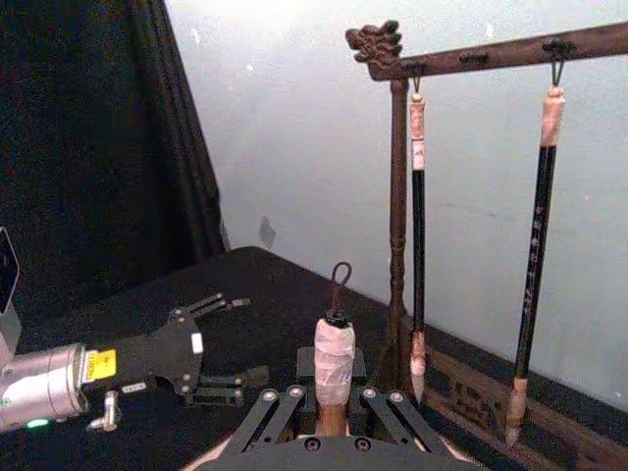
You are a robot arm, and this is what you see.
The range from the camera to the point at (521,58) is 8in.
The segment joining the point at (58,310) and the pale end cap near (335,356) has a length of 34in.
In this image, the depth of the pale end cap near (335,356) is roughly 5in.
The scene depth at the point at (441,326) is 21in.
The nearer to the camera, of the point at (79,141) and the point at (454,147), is the point at (454,147).
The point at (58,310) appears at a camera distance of 31in.
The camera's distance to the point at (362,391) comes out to 5in.
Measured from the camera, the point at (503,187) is 16in away.
